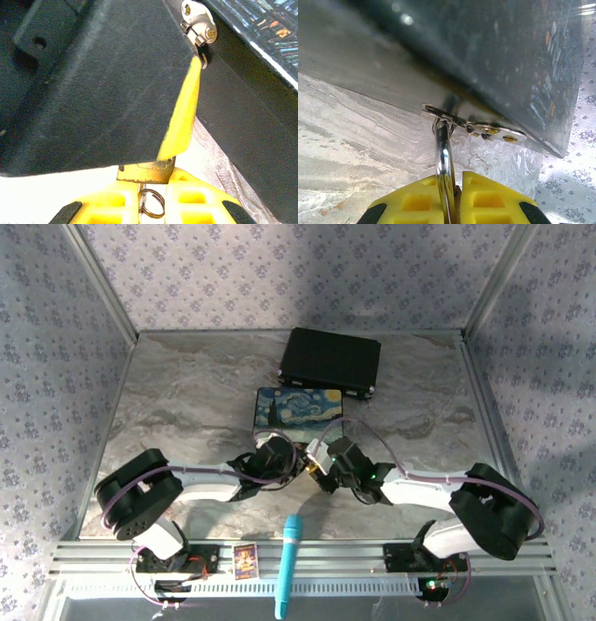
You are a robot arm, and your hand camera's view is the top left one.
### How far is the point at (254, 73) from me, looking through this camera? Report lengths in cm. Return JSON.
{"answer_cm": 6.9}

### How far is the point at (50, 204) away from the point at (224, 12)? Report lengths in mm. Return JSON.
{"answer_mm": 151}

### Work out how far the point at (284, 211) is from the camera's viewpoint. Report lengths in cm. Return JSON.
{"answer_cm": 10.5}

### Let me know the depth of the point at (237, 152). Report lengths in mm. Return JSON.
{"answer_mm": 117}

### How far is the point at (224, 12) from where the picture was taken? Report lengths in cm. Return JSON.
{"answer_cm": 6.9}

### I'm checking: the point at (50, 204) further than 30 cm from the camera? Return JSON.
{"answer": false}

